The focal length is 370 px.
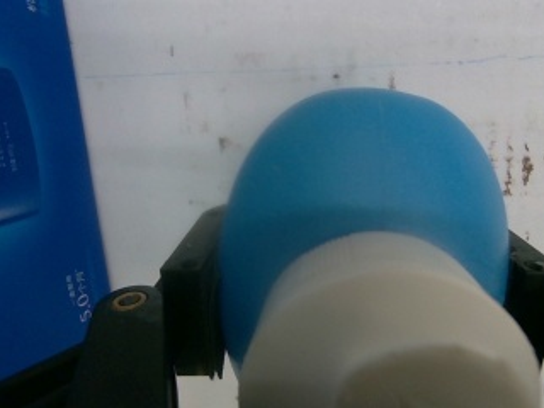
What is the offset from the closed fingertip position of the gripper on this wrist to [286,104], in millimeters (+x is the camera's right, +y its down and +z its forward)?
(-11, -64, 102)

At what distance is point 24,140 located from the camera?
185mm

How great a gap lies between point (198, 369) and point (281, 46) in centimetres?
17.8

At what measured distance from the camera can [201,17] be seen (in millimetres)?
207

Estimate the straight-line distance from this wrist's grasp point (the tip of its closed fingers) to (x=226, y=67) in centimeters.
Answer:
13.9

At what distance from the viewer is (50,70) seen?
0.202m

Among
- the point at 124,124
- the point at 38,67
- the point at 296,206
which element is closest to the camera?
the point at 296,206

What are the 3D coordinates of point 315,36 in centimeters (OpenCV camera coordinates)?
(2.4, -9.3, 20.2)

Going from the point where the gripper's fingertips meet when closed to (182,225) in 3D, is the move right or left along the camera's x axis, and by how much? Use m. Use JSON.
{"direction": "left", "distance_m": 0.076}

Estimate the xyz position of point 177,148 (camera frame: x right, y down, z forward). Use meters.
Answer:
(-0.056, -0.033, 0.227)

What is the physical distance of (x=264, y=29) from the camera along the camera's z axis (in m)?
0.204

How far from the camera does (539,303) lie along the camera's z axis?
0.073 m

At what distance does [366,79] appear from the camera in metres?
0.204

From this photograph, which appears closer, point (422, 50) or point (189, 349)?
point (189, 349)

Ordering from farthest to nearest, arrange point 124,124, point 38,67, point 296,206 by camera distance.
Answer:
point 124,124
point 38,67
point 296,206

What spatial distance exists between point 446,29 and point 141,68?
0.566 ft

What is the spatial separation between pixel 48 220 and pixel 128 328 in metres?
0.164

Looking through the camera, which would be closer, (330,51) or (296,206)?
(296,206)

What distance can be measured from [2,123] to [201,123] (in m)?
0.093

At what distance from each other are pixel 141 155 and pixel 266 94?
85 millimetres

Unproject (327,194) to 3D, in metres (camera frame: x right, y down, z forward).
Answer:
(0.011, -0.002, 0.072)

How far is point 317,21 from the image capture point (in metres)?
0.200

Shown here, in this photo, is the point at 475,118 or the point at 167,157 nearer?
the point at 475,118

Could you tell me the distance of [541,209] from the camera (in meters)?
0.210

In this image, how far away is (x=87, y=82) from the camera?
22.3 centimetres

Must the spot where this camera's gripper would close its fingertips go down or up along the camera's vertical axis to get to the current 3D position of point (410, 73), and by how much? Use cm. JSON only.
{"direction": "up", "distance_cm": 8.0}
